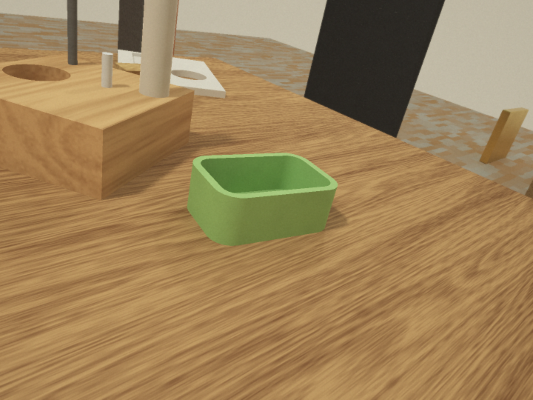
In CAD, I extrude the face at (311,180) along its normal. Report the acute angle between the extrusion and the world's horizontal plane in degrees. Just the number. 0
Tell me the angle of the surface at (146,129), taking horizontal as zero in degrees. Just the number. 90
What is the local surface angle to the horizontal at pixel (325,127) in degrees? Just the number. 0
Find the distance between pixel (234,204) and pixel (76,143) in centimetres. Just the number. 9.3
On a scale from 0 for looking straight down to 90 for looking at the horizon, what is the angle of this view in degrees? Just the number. 63
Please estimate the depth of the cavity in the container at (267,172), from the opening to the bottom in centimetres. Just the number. 2.5
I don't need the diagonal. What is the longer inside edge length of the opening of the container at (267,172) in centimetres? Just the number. 7.1
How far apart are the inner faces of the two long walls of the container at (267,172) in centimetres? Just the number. 4.3
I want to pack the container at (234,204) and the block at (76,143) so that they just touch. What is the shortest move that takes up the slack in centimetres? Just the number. 4.2
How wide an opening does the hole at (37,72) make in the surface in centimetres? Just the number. 4.0
